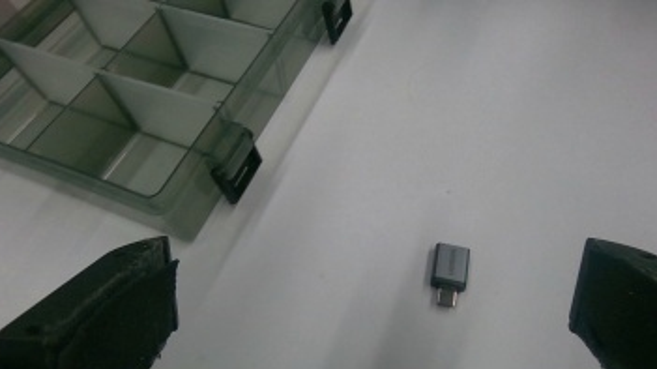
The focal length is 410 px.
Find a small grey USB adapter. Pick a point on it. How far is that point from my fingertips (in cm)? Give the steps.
Where the fingertips would meet: at (371, 251), depth ≈ 11.4 cm
Small grey USB adapter: at (452, 257), depth ≈ 17.3 cm
Ahead = object depth − fingertip depth = 17.3 − 11.4 = 5.9 cm
Right of the fingertips ≈ 3.9 cm
Down from the fingertips ≈ 0.6 cm
Straight-line distance = √(ahead² + right² + down²) = √(5.9² + 3.9² + 0.6²) = 7.1 cm
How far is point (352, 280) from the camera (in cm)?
17.8
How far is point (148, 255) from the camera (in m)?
0.08
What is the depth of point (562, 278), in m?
0.18
